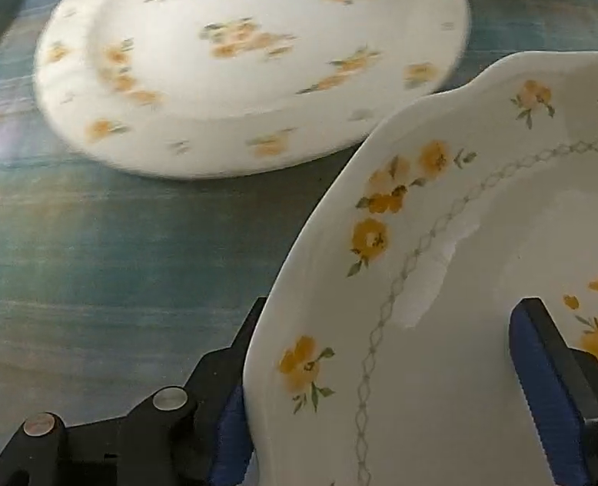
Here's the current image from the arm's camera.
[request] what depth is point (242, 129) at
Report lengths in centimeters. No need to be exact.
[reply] I'd say 16cm.
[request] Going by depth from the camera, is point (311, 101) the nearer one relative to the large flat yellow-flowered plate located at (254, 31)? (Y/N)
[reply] Y
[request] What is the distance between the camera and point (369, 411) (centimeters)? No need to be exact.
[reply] 10cm, roughly.
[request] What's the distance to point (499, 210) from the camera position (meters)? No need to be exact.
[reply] Estimated at 0.12m.
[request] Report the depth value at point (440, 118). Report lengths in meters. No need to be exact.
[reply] Roughly 0.11m.
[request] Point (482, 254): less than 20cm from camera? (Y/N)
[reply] Y
